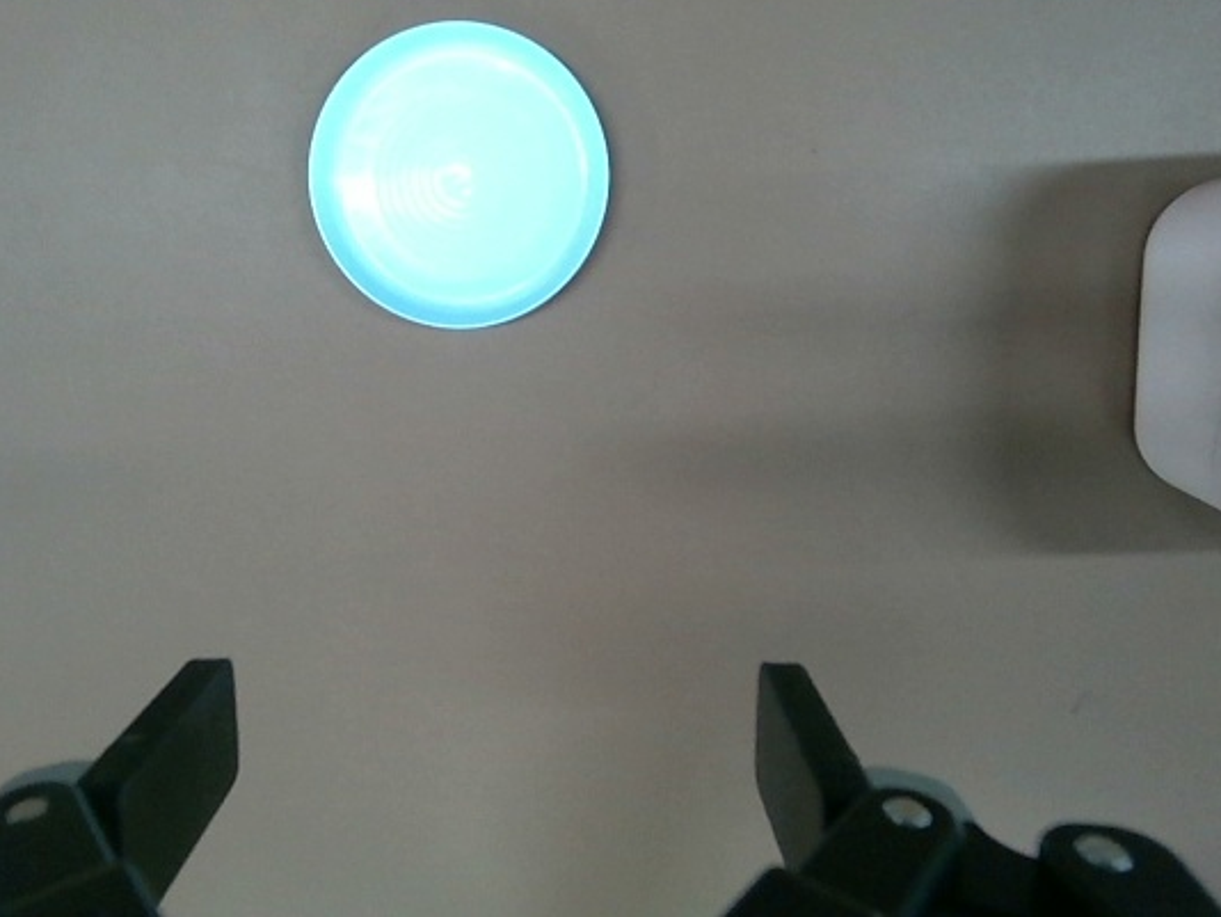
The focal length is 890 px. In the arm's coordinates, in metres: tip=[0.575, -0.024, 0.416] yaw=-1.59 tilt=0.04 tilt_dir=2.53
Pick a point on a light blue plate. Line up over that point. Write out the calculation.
Light blue plate: pixel (460, 168)
Where the gripper would land: (549, 397)
Error right in the image ≈ -0.053 m
Error up in the image ≈ 0.148 m
Image right, in the arm's axes = (cos(yaw), sin(yaw)) = (cos(-1.59), sin(-1.59)) = (-0.019, -1.000)
Image up, in the arm's axes = (-sin(yaw), cos(yaw)) = (1.000, -0.019)
Move = error right * image right + error up * image up = -0.053 * (-0.019, -1.000) + 0.148 * (1.000, -0.019) = (0.149, 0.050) m
New position = tip + move = (0.575, -0.024) + (0.149, 0.050) = (0.724, 0.026) m
Length of the move = sqrt(0.149^2 + 0.050^2) = 0.157 m
Already lined up (within 0.02 m)? 0.157 >= 0.02, so no
